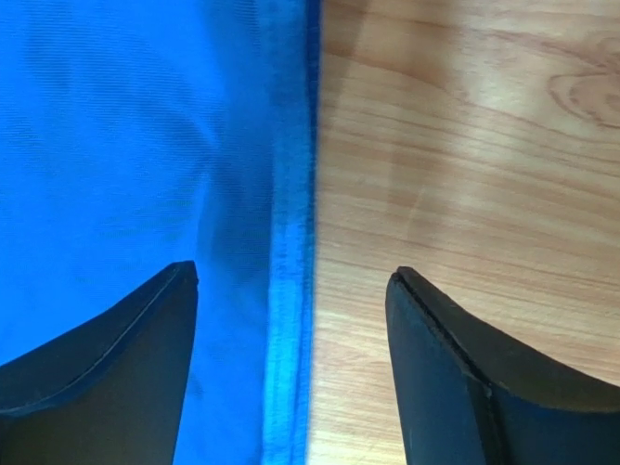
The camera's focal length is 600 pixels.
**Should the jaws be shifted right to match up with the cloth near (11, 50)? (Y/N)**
N.

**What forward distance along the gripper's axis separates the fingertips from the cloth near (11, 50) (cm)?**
3.2 cm.

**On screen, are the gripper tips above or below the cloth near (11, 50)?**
Below.

